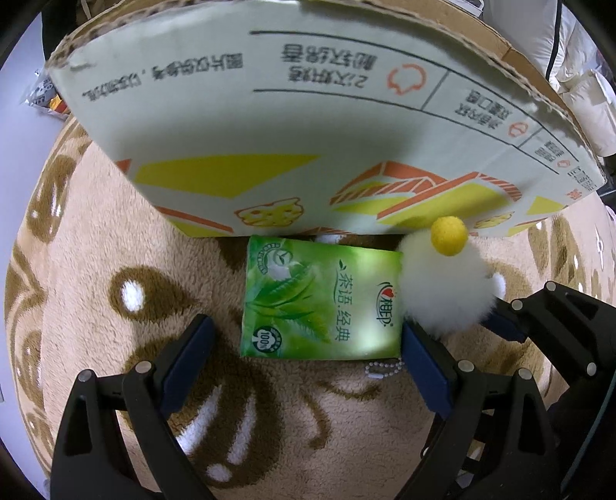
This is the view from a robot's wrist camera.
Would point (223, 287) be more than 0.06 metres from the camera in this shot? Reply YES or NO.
YES
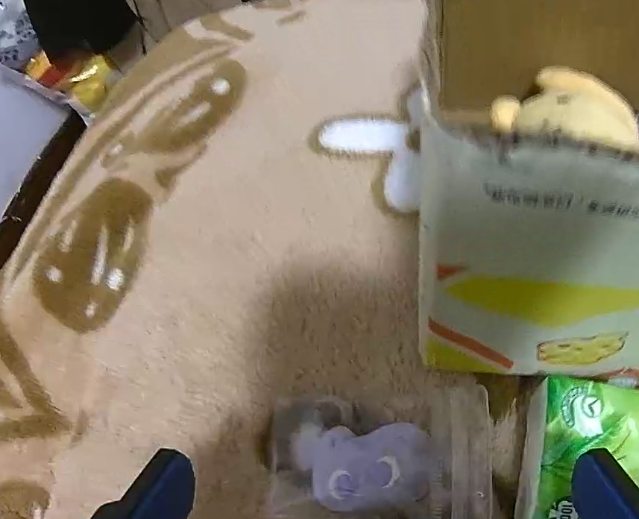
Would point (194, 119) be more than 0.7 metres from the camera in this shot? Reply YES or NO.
NO
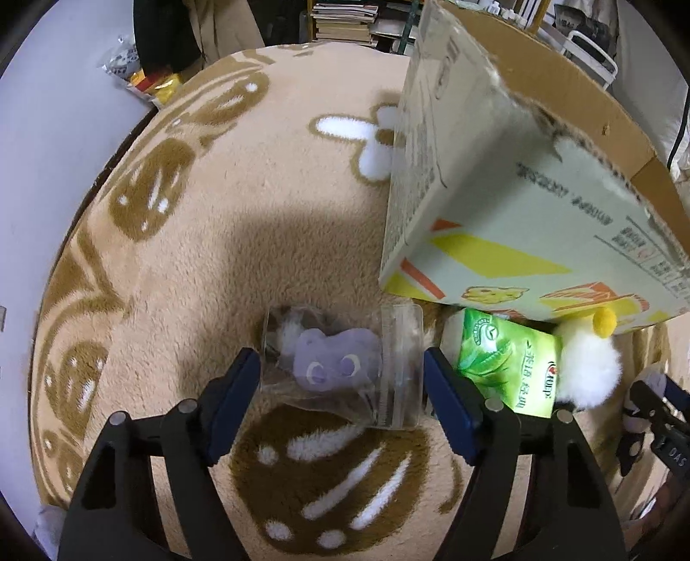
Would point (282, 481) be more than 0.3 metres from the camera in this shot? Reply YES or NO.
NO
